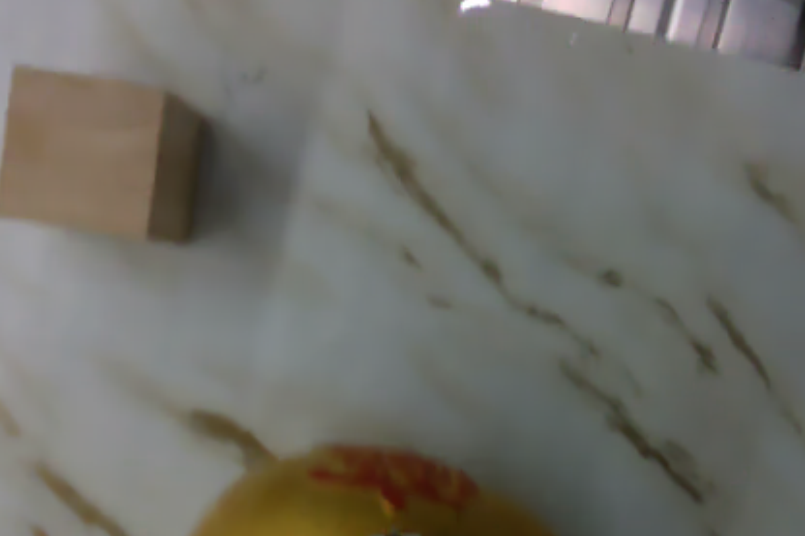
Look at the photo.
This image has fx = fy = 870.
<question>For my lab report, what is the width of the pale wooden cube? Roughly is fine.</question>
<answer>3 inches</answer>
<question>Could you estimate how far the pale wooden cube is from the camera? Roughly is fine.</question>
<answer>13 inches</answer>
